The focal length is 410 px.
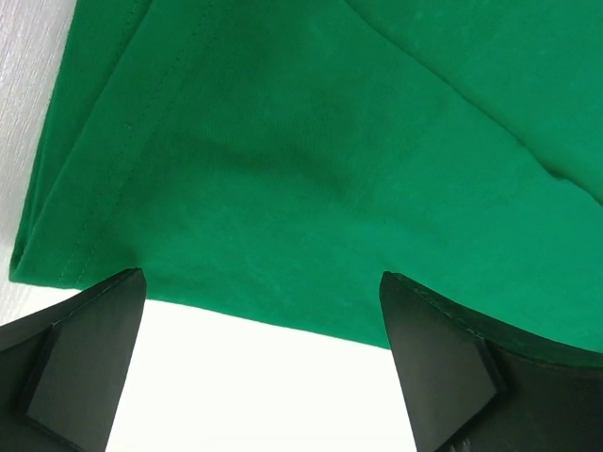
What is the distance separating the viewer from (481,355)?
0.082m

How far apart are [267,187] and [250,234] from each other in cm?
2.3

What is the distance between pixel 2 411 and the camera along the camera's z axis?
0.065 meters

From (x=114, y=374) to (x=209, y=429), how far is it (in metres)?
0.165

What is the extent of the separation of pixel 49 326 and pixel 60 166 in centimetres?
6.8

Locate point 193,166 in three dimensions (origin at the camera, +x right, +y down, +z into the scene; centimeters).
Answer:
(-4.0, -2.2, 14.6)

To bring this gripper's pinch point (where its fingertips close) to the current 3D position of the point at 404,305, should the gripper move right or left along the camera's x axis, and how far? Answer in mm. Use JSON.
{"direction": "right", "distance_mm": 47}

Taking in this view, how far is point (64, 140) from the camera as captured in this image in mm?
127

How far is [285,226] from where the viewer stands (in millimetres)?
176

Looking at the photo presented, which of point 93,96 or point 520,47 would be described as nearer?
point 93,96

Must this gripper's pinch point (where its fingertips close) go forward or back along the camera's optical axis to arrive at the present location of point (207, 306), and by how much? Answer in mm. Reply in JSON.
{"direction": "forward", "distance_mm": 41}

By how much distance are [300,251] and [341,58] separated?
3.33 inches

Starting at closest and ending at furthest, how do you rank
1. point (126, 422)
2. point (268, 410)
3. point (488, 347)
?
point (488, 347), point (126, 422), point (268, 410)

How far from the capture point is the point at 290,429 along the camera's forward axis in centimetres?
28.6

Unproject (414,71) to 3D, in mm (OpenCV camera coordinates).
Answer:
(41, -57, 152)

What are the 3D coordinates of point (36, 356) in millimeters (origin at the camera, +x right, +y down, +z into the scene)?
(-53, 26, 76)

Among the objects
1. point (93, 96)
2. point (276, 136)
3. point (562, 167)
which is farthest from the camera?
point (562, 167)

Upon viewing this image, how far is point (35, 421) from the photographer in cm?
7.5

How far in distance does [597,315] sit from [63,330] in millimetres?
353

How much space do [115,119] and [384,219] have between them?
0.399ft

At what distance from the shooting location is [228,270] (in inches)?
7.10

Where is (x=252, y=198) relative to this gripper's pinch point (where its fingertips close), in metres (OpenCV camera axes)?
(-0.005, -0.030, 0.014)

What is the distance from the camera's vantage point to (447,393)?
0.320ft

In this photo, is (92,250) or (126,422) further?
(126,422)

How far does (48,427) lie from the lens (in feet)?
0.262

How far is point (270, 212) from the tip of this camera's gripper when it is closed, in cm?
3.2

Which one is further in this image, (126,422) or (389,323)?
(126,422)
